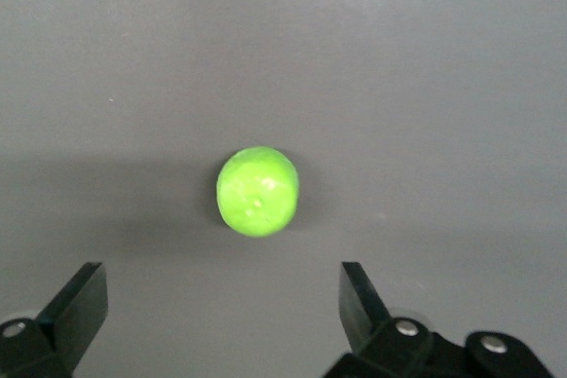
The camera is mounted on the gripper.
1. From the camera, how far is the apple at column 258, row 190?
(A) 33.0 centimetres
(B) 19.4 centimetres
A
2. For my lab report, what is the width of the apple at column 258, row 190?
(A) 7.1 centimetres
(B) 10.3 centimetres
(C) 5.0 centimetres
A
